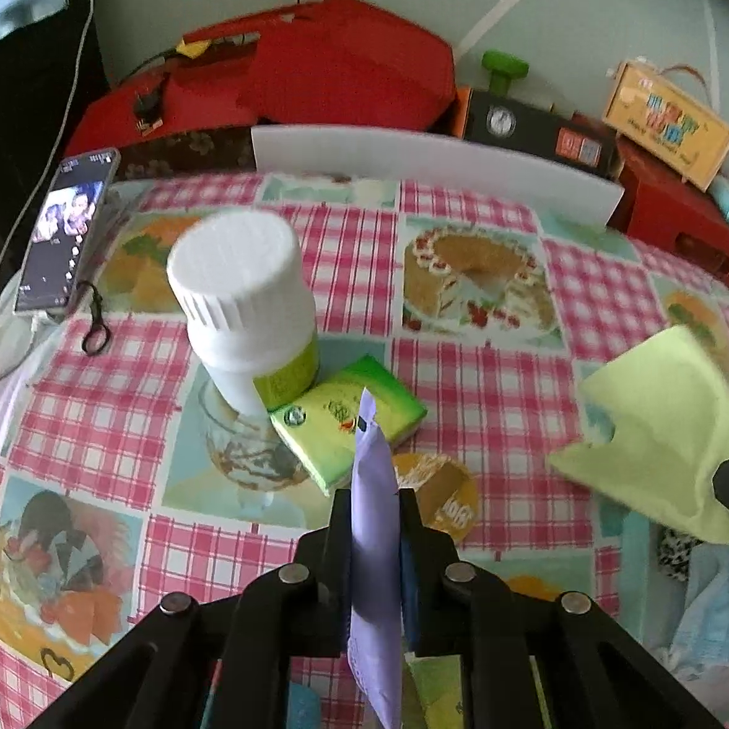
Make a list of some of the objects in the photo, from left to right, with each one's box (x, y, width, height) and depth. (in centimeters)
1. black scissors: [78, 280, 34, 77], 21.7 cm
2. white plastic bottle: [167, 208, 151, 208], 11.8 cm
3. green soap box: [271, 356, 156, 139], 17.9 cm
4. black box: [446, 88, 170, 90], 27.5 cm

